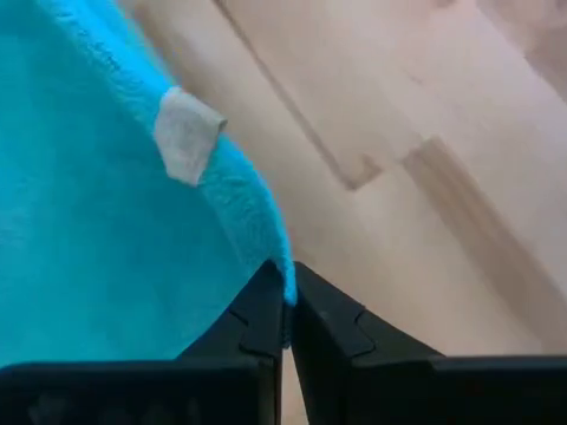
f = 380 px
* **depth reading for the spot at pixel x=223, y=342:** 6.2 centimeters
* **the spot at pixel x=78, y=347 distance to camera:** 20.0 centimeters
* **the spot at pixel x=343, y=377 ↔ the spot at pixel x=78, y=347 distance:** 18.9 centimeters
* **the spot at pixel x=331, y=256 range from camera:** 17.8 centimeters
